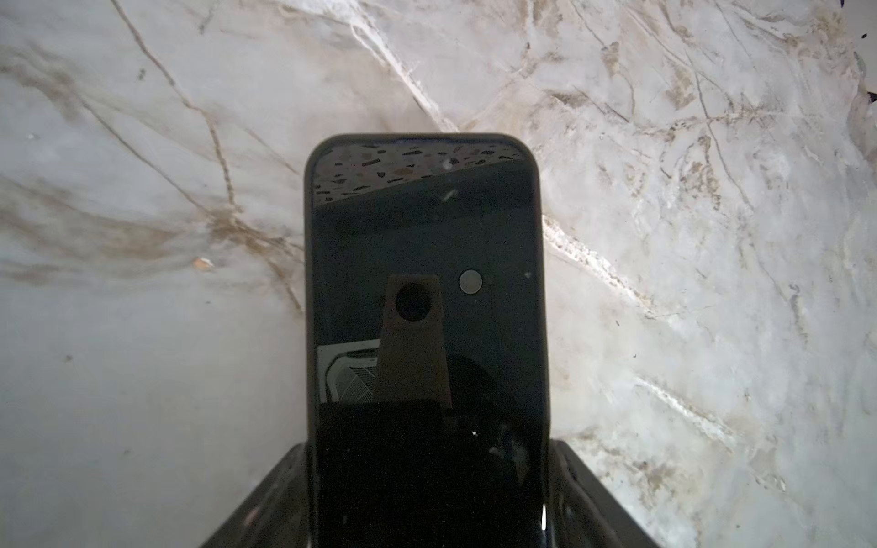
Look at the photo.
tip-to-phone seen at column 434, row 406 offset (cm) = right: 0.1, up: 1.9 and forward: 0.4
